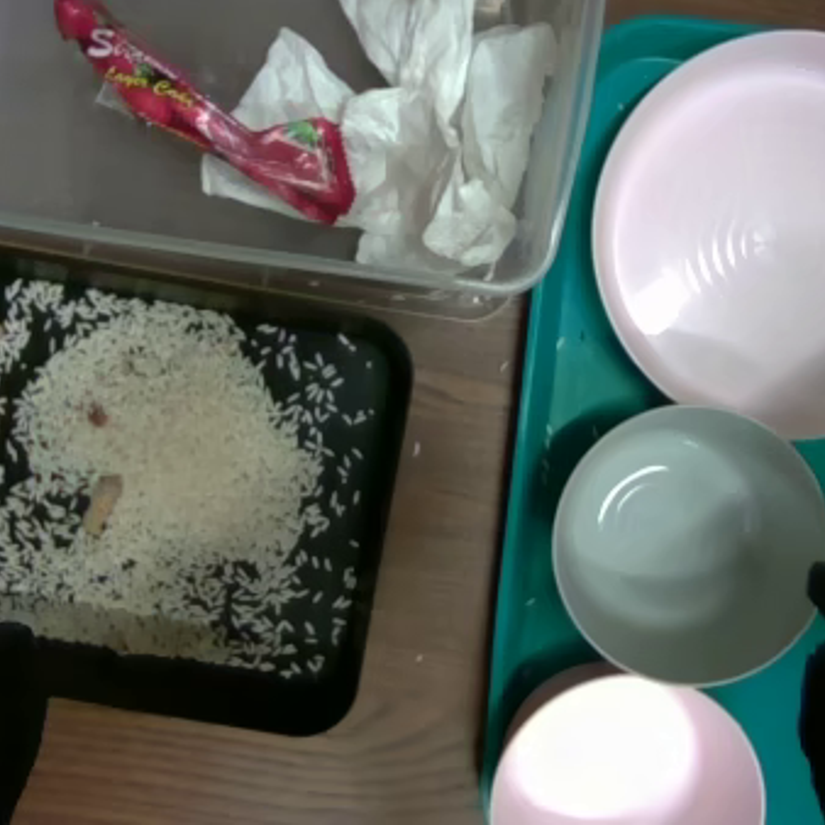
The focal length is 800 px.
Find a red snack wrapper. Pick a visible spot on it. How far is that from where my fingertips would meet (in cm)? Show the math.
Where the fingertips would meet: at (418, 668), depth ~ 9.5 cm
Red snack wrapper: at (291, 157), depth ~ 34.3 cm
Forward = object depth - fingertip depth = 34.3 - 9.5 = 24.8 cm
Right of the fingertips ~ -5.7 cm
Down from the fingertips ~ -13.3 cm
Total distance = sqrt(forward**2 + right**2 + down**2) = sqrt(24.8**2 + (-5.7)**2 + (-13.3)**2) = 28.7 cm
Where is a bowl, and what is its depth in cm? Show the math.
Position in the image: (694, 528)
Edge pixels: (650, 678), (730, 414)
Apparent span = sqrt((730 - 650)**2 + (678 - 414)**2) = 276 px
Actual span ~ 12.0 cm
Distance from the camera = focal length * actual span / apparent span = 800 * 12.0 / 276 = 34.8 cm
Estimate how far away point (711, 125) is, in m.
0.373
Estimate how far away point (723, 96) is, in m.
0.369
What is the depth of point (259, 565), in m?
0.377
